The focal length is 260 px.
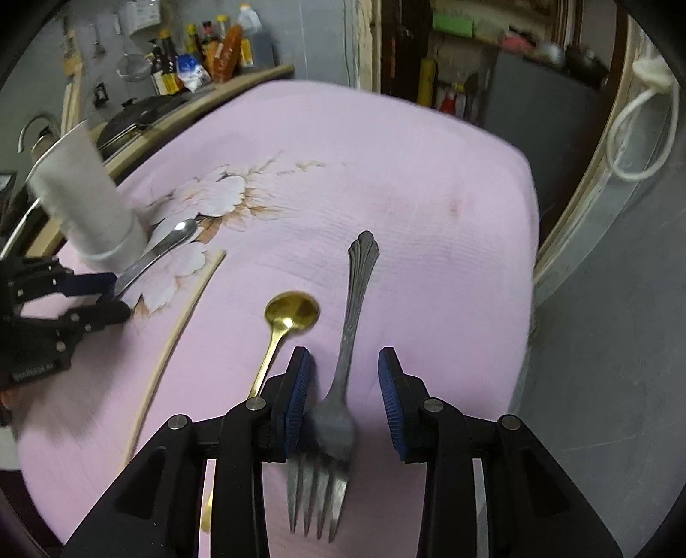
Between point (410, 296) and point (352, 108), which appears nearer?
point (410, 296)

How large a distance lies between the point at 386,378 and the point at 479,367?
0.179 feet

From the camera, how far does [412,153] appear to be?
0.229 metres

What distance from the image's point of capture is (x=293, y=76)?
0.622 metres

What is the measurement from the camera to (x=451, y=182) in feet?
0.663

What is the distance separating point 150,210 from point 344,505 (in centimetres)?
29.5

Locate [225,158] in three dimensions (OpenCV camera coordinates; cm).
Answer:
(-12.6, -14.1, 24.6)

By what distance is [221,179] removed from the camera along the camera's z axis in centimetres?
22.2

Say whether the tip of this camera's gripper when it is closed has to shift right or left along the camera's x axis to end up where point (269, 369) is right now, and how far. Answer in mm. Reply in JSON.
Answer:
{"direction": "left", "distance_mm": 38}

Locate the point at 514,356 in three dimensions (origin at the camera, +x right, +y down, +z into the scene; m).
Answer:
(0.099, 0.040, 0.123)

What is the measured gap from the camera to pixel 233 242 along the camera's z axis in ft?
0.592

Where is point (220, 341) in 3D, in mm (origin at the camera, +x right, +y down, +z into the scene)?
(-69, 32, 138)

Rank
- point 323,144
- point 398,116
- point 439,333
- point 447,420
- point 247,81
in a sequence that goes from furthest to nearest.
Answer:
point 247,81
point 398,116
point 323,144
point 439,333
point 447,420

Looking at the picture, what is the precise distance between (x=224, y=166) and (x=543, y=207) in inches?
49.35

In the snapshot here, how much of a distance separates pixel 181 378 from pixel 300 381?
8.3 cm

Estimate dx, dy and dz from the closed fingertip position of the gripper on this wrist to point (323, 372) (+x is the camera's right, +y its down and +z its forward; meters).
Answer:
(-0.010, 0.006, -0.004)

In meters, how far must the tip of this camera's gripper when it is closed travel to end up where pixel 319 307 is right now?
0.032

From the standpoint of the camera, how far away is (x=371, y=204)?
19.0 cm

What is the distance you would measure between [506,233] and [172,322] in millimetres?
247

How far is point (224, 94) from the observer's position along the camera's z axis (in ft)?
1.495

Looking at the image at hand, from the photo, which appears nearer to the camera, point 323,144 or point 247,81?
point 323,144

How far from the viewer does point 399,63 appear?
0.928 metres

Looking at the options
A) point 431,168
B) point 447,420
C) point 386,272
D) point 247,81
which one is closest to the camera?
point 447,420

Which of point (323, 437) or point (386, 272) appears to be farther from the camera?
point (386, 272)

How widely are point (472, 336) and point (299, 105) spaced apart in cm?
35.4

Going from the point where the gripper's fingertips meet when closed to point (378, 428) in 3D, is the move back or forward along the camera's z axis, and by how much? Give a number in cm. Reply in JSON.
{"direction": "back", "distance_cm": 2.2}

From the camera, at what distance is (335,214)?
18.7cm
